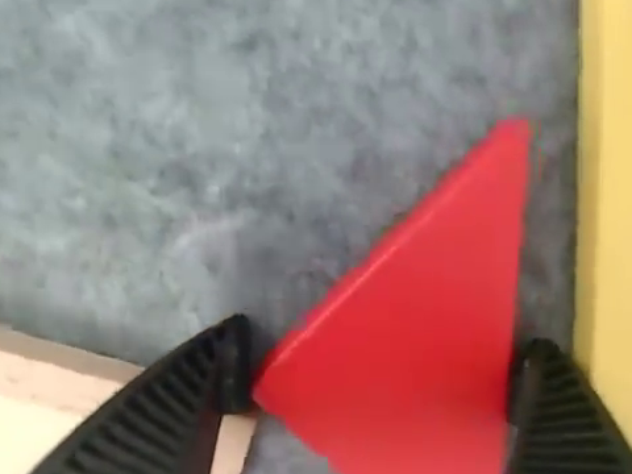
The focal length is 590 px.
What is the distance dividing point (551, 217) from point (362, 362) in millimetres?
45

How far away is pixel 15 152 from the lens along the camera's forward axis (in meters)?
0.110

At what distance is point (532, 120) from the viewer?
110 mm

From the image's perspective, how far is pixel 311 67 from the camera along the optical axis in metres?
0.108

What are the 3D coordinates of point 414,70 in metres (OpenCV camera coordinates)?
(0.018, -0.030, 0.108)

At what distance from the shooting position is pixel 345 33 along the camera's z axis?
0.350 ft

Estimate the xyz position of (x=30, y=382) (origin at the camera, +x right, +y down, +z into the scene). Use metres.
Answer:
(-0.054, 0.027, 0.111)

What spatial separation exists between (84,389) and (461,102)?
0.088 metres

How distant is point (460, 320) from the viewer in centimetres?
11.3

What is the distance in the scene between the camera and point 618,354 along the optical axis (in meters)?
0.113

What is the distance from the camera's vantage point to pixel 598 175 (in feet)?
0.352

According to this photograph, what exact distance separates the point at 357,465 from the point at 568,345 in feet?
0.161

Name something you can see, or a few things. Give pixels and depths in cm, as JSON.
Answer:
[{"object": "red triangle", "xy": [412, 366], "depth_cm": 11.6}]

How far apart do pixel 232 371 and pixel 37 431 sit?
4.7 centimetres

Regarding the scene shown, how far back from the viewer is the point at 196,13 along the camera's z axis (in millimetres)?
106
